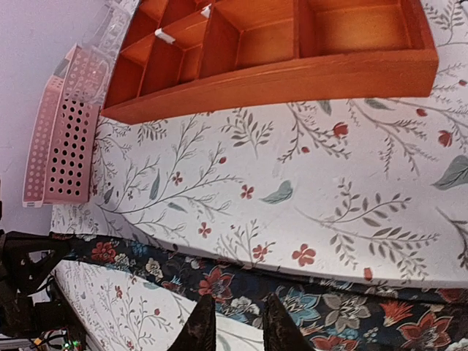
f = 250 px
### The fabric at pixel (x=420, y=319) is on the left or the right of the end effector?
Right.

